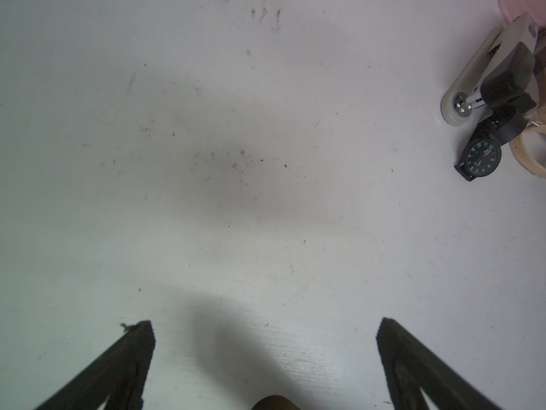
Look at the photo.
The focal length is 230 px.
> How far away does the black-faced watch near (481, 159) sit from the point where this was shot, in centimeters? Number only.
26.6
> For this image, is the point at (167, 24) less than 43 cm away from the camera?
Yes
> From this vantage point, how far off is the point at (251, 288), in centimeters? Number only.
20.6
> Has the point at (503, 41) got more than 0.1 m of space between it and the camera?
Yes
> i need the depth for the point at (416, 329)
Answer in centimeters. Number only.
24.6
